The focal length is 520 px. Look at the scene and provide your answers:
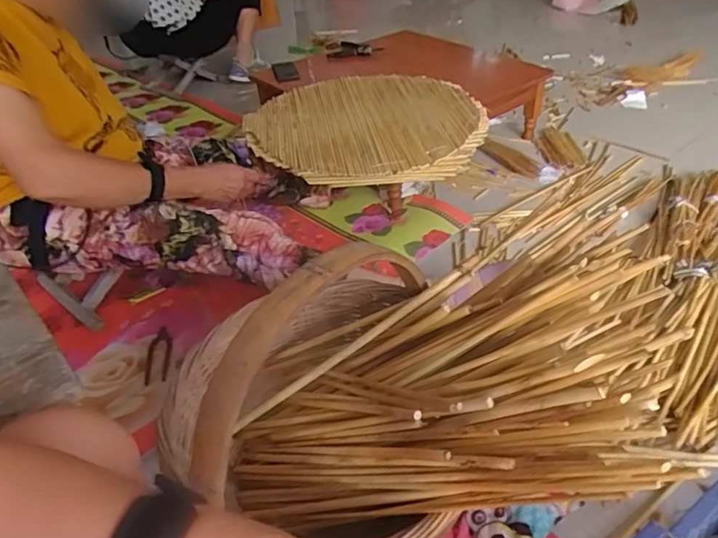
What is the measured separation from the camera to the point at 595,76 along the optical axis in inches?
85.02

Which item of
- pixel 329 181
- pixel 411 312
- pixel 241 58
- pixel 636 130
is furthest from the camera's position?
pixel 241 58

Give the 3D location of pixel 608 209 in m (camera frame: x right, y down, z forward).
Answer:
(0.692, -0.164, 1.373)

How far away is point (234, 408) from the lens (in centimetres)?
49.1

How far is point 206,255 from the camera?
1.037 m

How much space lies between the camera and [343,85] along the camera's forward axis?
154.7cm

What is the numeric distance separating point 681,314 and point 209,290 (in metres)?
1.016

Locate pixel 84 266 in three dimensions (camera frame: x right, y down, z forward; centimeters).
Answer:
(-53.2, -0.6, 105.9)

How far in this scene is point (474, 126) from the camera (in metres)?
1.266

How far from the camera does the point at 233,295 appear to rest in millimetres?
1174

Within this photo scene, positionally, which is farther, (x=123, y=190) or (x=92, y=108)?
(x=92, y=108)

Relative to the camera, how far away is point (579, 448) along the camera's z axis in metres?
0.444

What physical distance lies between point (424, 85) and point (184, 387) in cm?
110.1

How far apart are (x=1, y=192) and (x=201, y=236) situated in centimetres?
33.2

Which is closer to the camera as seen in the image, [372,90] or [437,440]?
[437,440]

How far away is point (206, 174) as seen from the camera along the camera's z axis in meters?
0.980

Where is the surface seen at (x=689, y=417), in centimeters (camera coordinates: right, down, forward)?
(55.1, 24.8, 81.2)

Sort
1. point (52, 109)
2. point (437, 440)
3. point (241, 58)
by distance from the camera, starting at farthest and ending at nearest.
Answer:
point (241, 58) → point (52, 109) → point (437, 440)

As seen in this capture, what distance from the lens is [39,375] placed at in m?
0.481

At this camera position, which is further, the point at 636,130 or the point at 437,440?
the point at 636,130

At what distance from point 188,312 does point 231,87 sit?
5.059 feet

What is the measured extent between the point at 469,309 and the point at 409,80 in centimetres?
107.9

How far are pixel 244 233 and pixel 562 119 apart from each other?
1.409 metres
